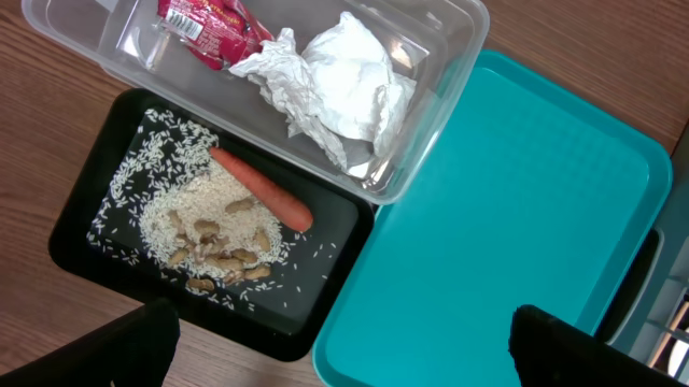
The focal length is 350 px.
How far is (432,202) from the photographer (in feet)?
1.288

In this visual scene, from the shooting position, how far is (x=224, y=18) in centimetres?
33.5

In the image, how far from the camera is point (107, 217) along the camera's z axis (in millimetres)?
359

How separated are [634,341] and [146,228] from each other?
536 millimetres

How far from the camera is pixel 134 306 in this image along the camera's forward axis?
37.2 centimetres

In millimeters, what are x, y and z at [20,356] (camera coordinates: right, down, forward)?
(-341, 171, 365)

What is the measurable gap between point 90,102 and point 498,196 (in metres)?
0.447

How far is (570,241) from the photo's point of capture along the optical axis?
0.413 metres

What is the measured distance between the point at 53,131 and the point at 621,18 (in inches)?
24.92

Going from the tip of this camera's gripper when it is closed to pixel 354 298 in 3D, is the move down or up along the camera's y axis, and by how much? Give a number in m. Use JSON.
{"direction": "down", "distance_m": 0.083}

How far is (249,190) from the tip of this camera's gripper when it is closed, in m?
0.291

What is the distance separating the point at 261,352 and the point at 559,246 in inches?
14.13

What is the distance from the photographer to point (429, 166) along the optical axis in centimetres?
38.9

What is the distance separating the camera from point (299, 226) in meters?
0.360

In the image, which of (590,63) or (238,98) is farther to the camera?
(590,63)

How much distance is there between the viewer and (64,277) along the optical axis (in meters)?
0.363

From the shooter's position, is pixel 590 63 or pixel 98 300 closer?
pixel 98 300

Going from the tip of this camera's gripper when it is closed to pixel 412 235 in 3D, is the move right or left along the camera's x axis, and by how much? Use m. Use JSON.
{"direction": "right", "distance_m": 0.077}

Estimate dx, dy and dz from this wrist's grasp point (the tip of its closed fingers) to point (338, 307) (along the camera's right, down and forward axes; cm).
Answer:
(-0.7, 9.4, 29.7)

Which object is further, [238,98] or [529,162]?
[529,162]

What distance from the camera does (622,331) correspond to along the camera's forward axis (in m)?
0.390

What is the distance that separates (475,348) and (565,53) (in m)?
0.360

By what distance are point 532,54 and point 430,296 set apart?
0.982 feet

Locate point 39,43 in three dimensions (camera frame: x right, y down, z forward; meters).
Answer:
(-0.302, -0.149, 0.342)

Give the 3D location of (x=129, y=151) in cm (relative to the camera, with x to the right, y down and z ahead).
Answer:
(-22.0, -4.5, 35.5)
